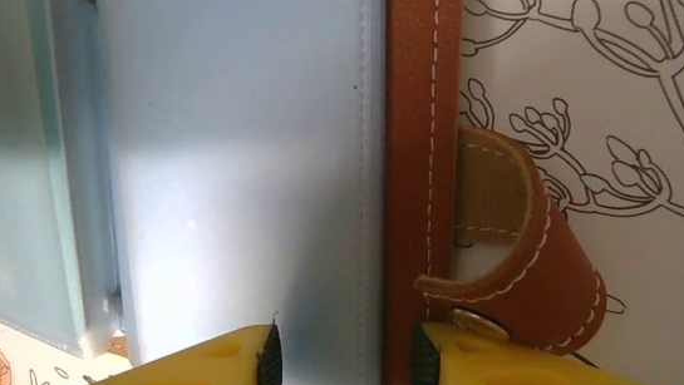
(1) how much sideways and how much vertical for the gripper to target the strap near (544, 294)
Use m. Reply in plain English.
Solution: Shift 0.030m right and 0.020m up.
